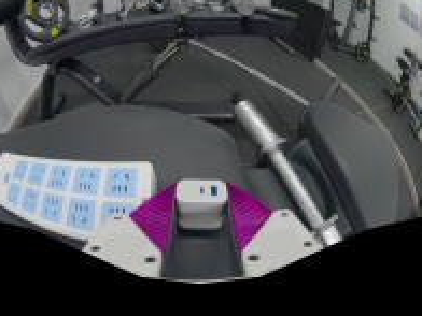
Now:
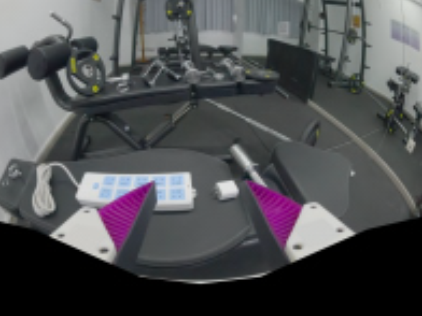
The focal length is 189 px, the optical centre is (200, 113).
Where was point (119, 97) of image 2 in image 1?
[79, 36]
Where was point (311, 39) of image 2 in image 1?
[315, 0]
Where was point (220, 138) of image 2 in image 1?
[216, 92]
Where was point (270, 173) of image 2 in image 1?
[301, 153]
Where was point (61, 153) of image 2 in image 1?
[33, 118]
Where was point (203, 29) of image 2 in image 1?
out of view
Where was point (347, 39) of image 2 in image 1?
[356, 6]
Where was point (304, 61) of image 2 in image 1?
[313, 16]
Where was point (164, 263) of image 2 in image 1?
out of view
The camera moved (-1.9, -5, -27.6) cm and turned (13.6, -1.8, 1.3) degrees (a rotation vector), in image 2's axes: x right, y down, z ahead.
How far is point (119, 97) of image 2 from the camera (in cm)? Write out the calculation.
In image 1: (79, 36)
Lens distortion: too large to triangulate
Depth ≈ 83.4 cm
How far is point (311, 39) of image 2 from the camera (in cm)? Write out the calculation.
In image 1: (315, 0)
Lens distortion: too large to triangulate
Depth ≈ 434.7 cm
